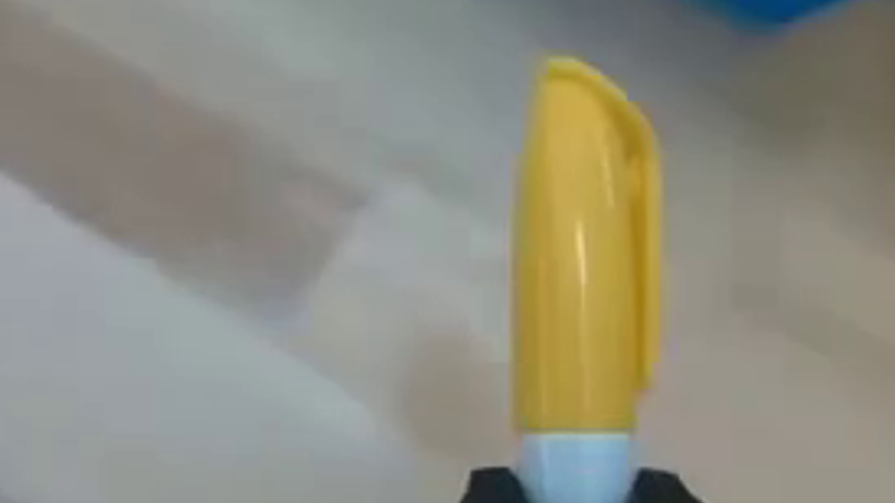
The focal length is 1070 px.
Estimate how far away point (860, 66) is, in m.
0.202
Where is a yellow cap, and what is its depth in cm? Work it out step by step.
Location: (589, 161)
Endpoints: (514, 244), (658, 244)
Apparent size = 658 - 514 = 144 px
Real size: about 1.5 cm
Distance from the camera = focal length * real size / apparent size = 1070 * 1.5 / 144 = 11.1 cm
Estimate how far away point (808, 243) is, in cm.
19.5
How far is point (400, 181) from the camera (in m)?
0.186
